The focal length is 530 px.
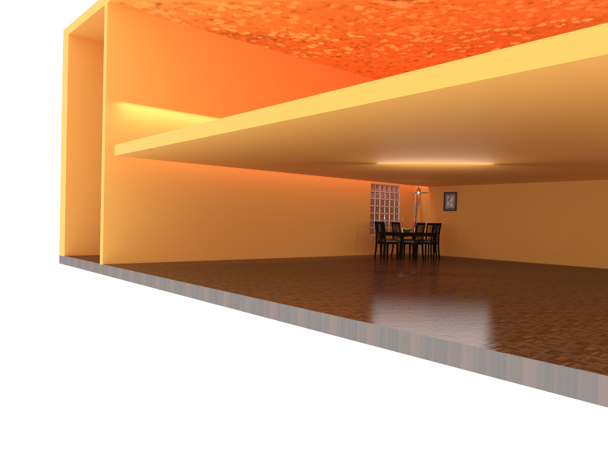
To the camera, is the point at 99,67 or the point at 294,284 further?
the point at 99,67

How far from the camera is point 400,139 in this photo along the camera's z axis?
5891 millimetres

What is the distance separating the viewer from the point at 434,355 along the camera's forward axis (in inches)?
143

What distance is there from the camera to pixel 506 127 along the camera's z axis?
498 cm

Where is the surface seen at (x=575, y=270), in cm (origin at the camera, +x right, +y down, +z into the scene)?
(493, 77, 955)

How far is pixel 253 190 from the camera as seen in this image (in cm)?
1036

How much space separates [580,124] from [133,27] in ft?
23.1

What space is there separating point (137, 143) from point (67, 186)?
10.9ft

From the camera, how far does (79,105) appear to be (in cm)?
1012

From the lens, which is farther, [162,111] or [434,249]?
[434,249]

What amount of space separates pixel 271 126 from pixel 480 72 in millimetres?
2348

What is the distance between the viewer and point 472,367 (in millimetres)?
3407

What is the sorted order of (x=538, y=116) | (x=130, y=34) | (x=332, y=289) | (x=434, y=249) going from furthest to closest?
(x=434, y=249)
(x=130, y=34)
(x=332, y=289)
(x=538, y=116)

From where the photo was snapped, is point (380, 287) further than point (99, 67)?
No

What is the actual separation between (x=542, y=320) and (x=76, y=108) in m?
9.07

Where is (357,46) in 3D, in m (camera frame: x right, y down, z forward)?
(1.04, -3.53, 10.21)

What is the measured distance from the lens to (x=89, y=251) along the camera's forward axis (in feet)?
33.8

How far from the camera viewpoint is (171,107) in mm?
9186

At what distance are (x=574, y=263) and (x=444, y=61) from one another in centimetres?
492

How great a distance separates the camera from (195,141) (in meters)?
6.41

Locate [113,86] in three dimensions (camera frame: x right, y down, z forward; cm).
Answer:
(-309, -229, 852)

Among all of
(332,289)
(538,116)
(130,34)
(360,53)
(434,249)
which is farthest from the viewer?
(434,249)

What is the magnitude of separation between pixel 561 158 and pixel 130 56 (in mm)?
6822
